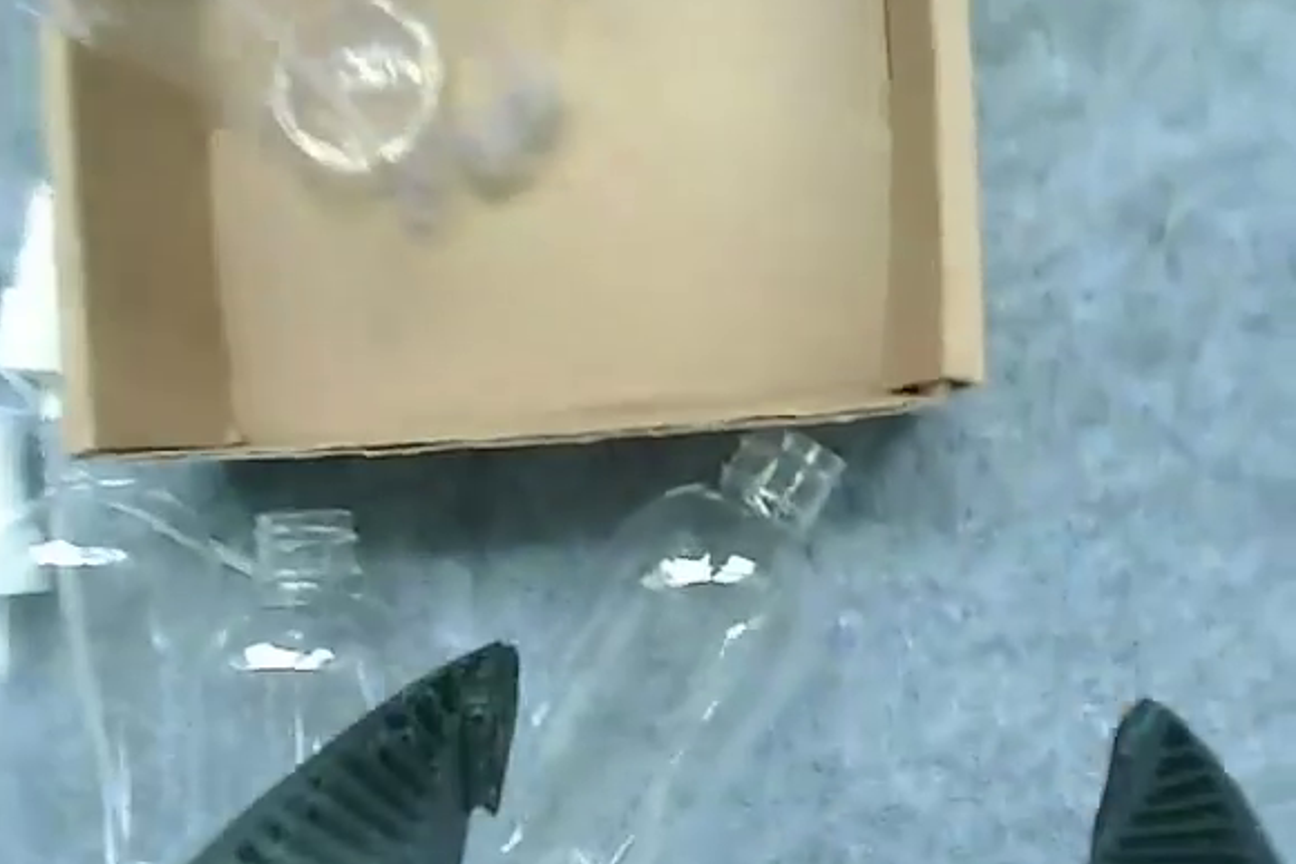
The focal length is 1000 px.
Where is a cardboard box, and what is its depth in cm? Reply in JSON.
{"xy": [626, 262], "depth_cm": 19.7}
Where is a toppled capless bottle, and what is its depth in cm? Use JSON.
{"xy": [684, 599], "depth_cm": 19.7}
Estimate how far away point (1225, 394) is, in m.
0.18
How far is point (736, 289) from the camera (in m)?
0.19
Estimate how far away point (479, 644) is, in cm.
20.7
